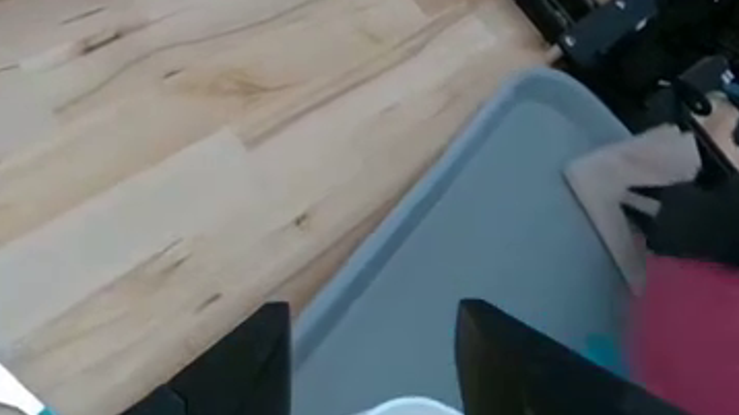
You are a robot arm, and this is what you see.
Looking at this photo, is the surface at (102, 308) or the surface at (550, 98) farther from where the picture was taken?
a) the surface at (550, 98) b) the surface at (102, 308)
a
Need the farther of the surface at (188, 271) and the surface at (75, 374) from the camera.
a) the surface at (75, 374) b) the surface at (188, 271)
b
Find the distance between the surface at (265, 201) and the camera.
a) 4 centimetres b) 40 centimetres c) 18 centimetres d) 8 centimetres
b
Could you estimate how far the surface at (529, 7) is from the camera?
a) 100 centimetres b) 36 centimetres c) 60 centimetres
c
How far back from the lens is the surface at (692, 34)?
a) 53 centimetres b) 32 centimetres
a
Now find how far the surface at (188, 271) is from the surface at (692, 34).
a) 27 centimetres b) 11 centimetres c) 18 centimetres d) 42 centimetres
d
